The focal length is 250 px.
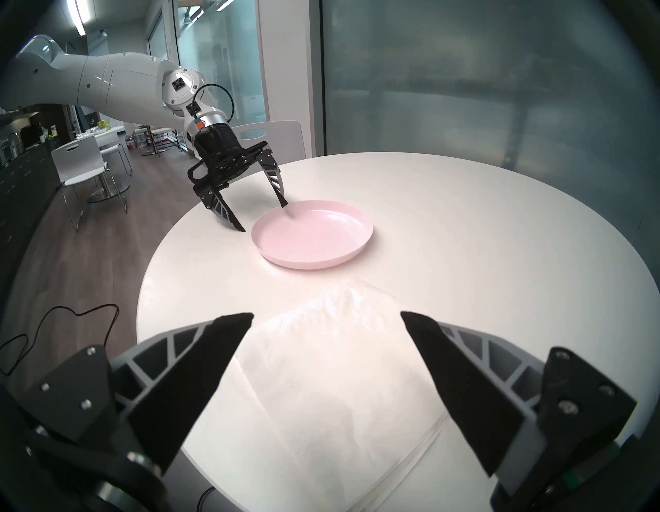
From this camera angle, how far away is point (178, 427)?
64 mm

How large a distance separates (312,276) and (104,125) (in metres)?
3.982

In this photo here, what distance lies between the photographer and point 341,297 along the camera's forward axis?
0.939ft

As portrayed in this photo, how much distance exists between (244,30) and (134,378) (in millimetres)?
2359

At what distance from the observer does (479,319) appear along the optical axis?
252mm

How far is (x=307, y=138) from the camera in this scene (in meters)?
1.373

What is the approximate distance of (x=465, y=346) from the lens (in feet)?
0.257

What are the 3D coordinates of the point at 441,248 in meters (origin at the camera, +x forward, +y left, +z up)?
(0.360, -0.169, 0.002)

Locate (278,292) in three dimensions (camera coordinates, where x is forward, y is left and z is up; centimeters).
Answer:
(29.9, 5.8, -5.1)

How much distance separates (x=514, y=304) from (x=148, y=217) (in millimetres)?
2818

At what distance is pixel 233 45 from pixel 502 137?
2.188 meters

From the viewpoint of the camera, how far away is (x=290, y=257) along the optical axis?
1.165 ft

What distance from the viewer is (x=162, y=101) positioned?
355 millimetres

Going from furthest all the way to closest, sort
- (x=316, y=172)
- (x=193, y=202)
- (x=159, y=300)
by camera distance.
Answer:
(x=193, y=202) > (x=316, y=172) > (x=159, y=300)

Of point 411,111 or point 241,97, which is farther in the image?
point 241,97

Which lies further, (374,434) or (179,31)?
(179,31)

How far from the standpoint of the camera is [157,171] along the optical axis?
3.527m

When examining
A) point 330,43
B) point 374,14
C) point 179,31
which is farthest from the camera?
point 179,31

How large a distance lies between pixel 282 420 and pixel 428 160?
75.6cm

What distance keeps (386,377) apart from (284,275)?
176 millimetres

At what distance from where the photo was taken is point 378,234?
39.7 cm

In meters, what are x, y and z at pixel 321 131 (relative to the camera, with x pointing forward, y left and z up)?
(1.338, 0.027, 0.645)
